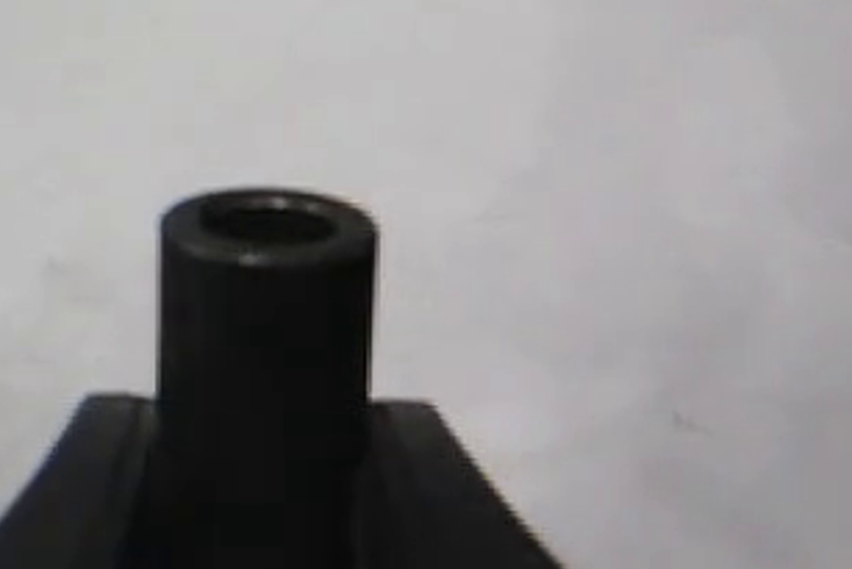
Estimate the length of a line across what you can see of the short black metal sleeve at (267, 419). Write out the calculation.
True span ≈ 1.6 cm
Opposite edges: (157, 414), (365, 425)
Span in pixels = √((365 - 157)² + (425 - 414)²) = 208 px
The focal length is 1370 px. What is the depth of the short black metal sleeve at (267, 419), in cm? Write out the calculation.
Distance = focal length × true span / span in pixels = 1370 × 1.6 / 208 = 10.5 cm
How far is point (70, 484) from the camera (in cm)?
9.8
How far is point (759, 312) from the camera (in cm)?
44.0
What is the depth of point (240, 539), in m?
0.106
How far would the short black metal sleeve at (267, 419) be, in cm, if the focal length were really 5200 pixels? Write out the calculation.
Distance = focal length × true span / span in pixels = 5200 × 1.6 / 208 = 40.0 cm
